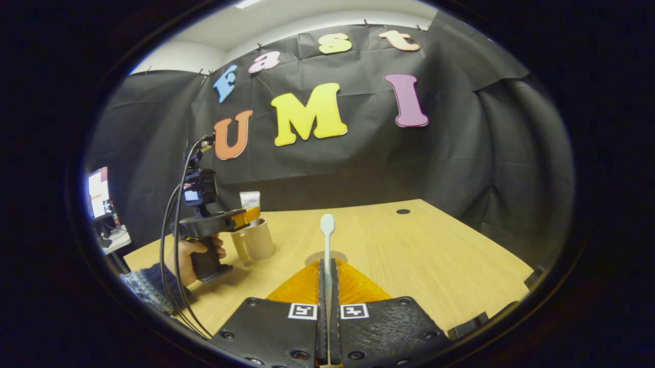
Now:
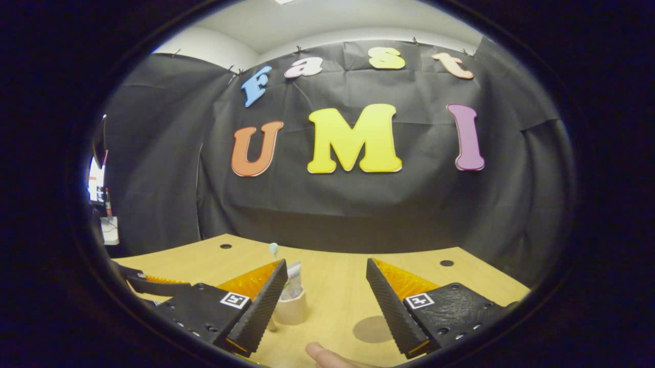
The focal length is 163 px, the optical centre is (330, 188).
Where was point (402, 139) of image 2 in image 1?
[348, 108]
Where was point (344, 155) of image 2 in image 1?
[301, 128]
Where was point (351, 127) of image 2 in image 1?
[304, 105]
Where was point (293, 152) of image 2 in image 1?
[263, 132]
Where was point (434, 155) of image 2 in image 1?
[375, 117]
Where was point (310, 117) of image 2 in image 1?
[272, 103]
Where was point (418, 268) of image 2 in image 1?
[374, 215]
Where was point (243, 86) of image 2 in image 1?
[215, 85]
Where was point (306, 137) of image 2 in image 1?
[271, 119]
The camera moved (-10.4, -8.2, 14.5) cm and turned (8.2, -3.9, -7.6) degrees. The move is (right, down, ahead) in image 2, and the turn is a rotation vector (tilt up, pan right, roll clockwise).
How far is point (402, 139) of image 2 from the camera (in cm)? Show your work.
Same point in image 1: (348, 108)
Lens distortion: too large to triangulate
Depth by eye ≈ 52.8 cm
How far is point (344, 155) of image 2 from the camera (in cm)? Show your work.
Same point in image 1: (301, 128)
Lens distortion: too large to triangulate
Depth by eye ≈ 60.5 cm
